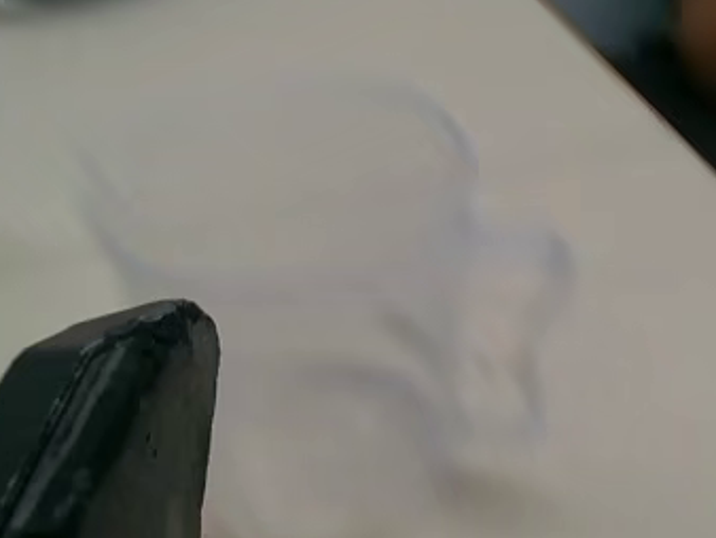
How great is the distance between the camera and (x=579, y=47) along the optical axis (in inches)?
18.42

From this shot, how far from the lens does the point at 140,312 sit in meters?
0.087

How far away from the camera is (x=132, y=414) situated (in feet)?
0.224

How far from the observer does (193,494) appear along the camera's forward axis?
8.6 cm

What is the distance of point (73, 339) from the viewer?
0.077 meters

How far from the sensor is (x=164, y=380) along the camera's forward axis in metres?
0.077

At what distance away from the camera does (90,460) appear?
6.2cm

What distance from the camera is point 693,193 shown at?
1.110 ft
